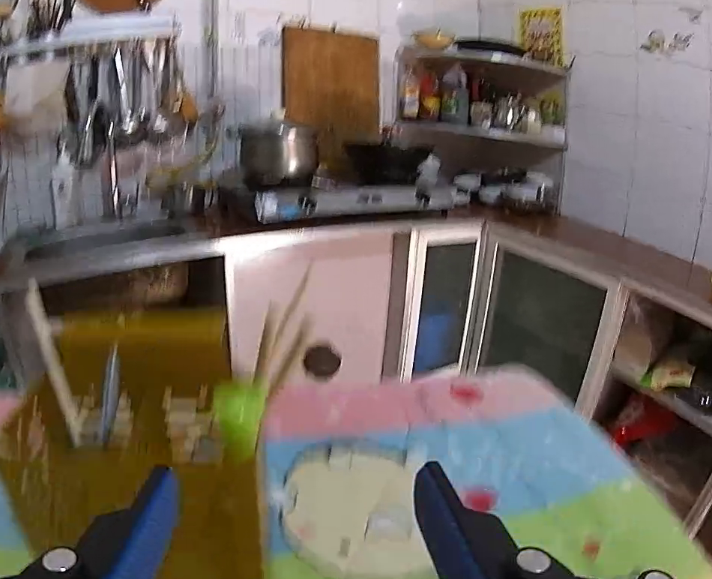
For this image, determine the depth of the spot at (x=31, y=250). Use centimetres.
103.4 centimetres
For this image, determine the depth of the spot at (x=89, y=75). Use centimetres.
118.9 centimetres
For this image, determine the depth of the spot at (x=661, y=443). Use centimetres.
118.8 centimetres
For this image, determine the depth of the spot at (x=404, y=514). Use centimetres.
31.7 centimetres
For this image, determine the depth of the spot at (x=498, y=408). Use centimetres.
44.9 centimetres
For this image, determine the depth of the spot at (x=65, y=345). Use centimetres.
23.9 centimetres
